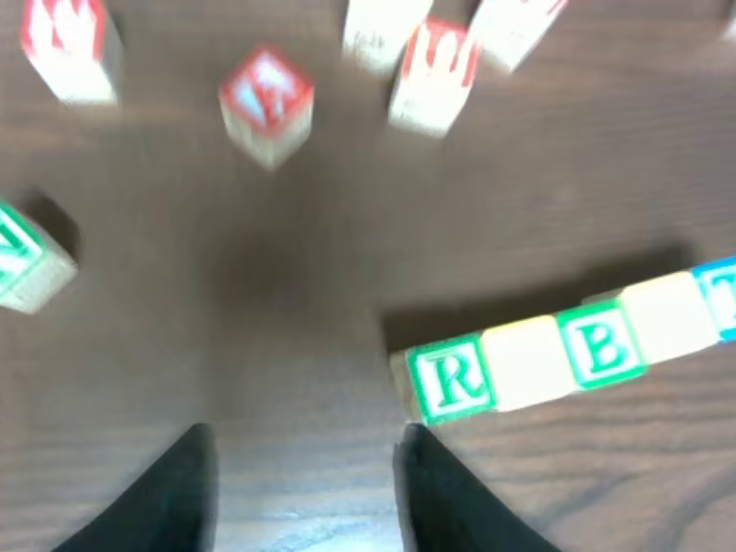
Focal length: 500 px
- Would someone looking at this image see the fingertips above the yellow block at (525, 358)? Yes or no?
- No.
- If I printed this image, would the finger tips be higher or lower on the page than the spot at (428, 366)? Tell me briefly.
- In the image, the finger tips appear lower than the spot at (428, 366).
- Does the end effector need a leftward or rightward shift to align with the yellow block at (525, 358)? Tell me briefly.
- I'd say right.
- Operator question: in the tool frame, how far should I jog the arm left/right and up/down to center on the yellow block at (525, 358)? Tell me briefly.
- Move 8.4 cm to the right and 3.7 cm down.
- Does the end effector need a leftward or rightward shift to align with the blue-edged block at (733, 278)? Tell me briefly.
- I'd say right.
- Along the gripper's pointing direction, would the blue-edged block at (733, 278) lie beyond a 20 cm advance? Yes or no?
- No
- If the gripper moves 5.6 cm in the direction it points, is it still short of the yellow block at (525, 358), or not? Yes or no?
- Yes
